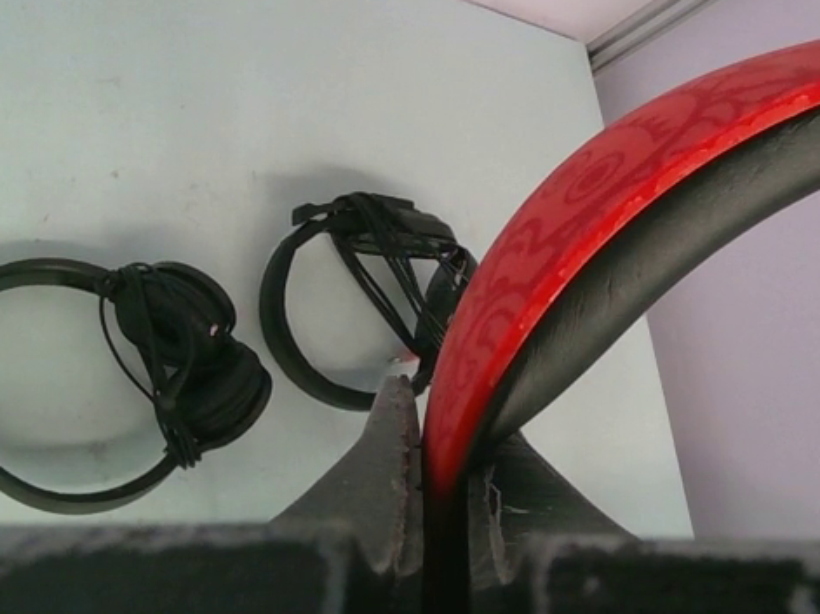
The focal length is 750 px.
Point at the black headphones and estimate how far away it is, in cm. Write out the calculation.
Location: (208, 390)
Opposite edges: (34, 259), (152, 488)
Span in pixels = √((152 − 34)² + (488 − 259)²) = 258 px
True span ≈ 15.6 cm
Distance = focal length × true span / span in pixels = 750 × 15.6 / 258 = 45.3 cm
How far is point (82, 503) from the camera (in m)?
0.412
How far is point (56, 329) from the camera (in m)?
0.464
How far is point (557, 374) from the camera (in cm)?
9.8
